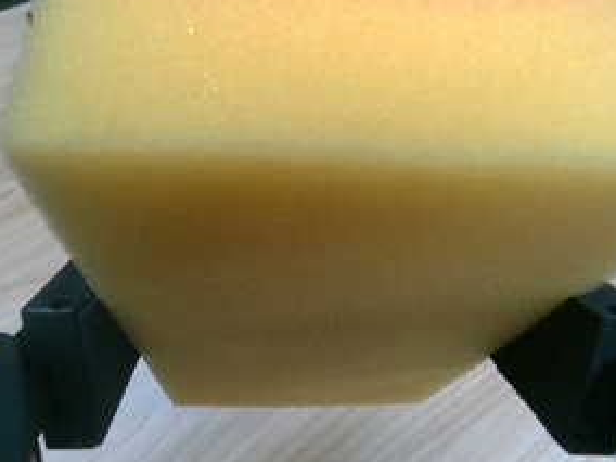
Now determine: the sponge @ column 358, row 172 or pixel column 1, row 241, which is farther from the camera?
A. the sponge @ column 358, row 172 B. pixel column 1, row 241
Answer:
B.
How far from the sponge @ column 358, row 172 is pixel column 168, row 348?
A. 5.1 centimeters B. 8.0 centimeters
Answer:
A.
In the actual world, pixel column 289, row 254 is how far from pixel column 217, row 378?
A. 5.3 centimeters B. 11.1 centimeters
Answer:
A.
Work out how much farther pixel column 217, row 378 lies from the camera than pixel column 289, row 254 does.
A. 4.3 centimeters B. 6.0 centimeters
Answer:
A.
